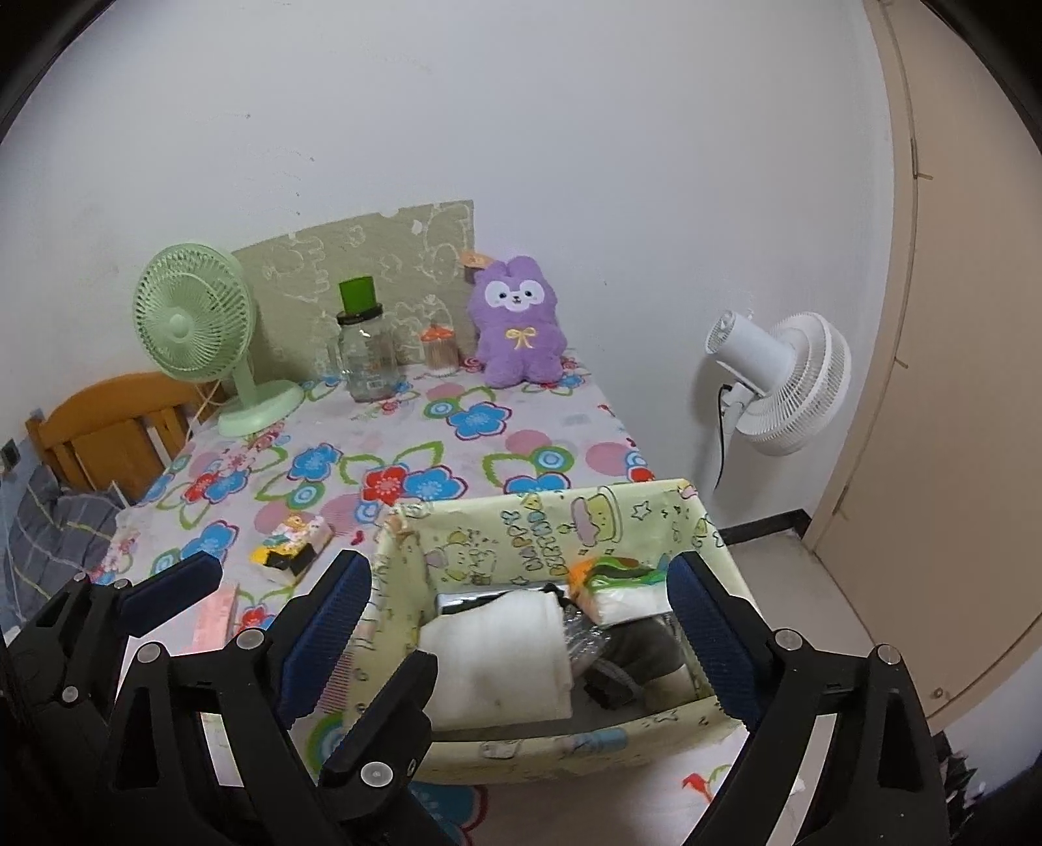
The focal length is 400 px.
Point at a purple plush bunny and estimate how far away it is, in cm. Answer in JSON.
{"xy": [518, 326], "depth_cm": 57.0}
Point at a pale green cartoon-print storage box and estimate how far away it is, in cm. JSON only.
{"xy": [548, 541], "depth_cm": 25.7}
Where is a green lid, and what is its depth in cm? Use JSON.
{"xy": [357, 295], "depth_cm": 51.1}
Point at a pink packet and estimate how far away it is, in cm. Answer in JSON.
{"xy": [215, 615], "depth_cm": 25.9}
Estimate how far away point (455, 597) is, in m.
0.277
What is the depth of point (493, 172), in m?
0.544
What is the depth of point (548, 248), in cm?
62.7
